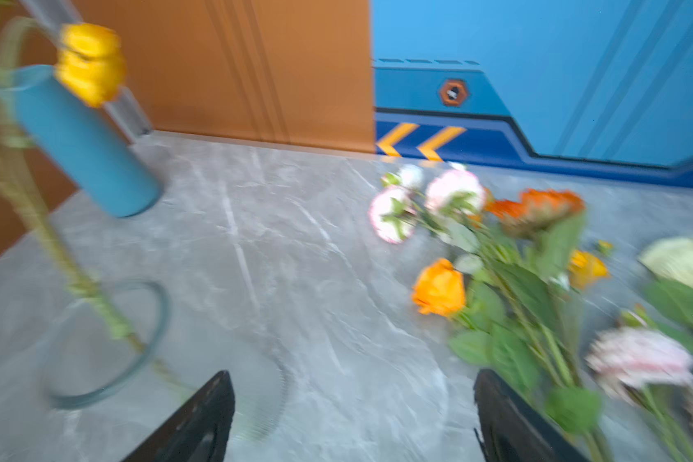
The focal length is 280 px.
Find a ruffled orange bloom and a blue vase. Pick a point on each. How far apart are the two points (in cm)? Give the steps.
Ruffled orange bloom: at (440, 296), depth ≈ 31.8 cm
Blue vase: at (70, 132), depth ≈ 38.8 cm
Difference across the image ≈ 53.5 cm
Depth difference = 38.8 - 31.8 = 7.0 cm
Straight-line distance = √(difference across the image² + depth difference²) = √(53.5² + 7.0²) = 54.0 cm
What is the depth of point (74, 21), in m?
0.544
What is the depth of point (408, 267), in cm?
38.8
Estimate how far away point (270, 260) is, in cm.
41.5
